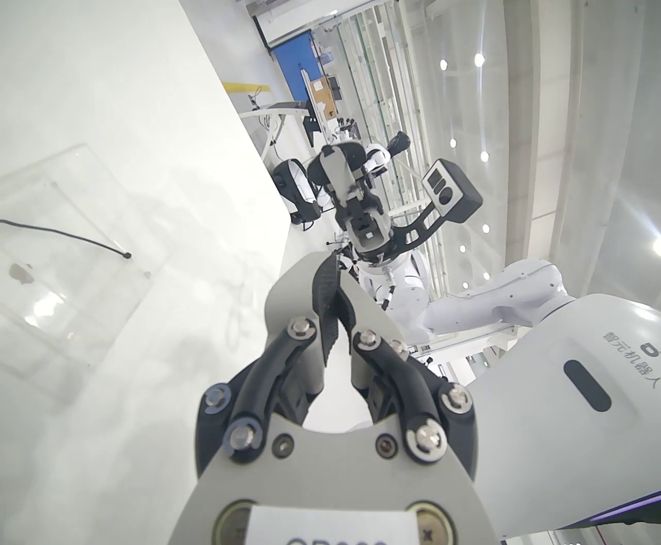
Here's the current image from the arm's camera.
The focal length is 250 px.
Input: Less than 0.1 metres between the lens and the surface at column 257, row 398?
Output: yes
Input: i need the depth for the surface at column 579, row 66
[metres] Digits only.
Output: 2.835
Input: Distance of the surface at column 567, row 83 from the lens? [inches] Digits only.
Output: 122.2
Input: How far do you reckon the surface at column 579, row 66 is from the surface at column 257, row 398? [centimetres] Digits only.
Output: 510.7
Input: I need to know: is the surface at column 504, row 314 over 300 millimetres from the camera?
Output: yes
